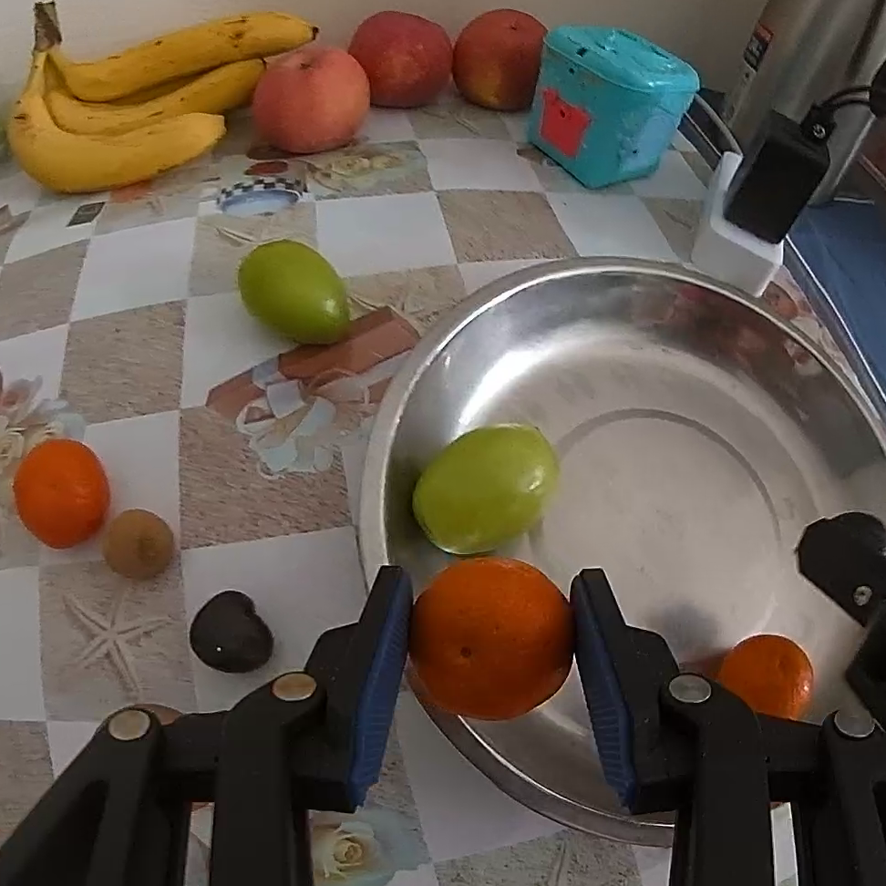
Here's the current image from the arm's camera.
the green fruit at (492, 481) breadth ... 5.0 cm
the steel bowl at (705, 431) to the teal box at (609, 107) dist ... 18.9 cm
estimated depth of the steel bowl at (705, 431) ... 24.5 cm
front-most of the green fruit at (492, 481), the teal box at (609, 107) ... the green fruit
